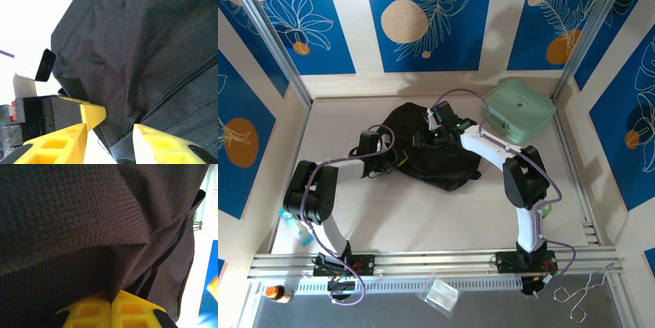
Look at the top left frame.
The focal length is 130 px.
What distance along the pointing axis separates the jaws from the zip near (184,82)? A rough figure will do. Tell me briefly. Looks like 4cm.
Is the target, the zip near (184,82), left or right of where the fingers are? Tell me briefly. Should be right.
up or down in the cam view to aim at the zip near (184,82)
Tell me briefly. Head up to aim at the zip near (184,82).
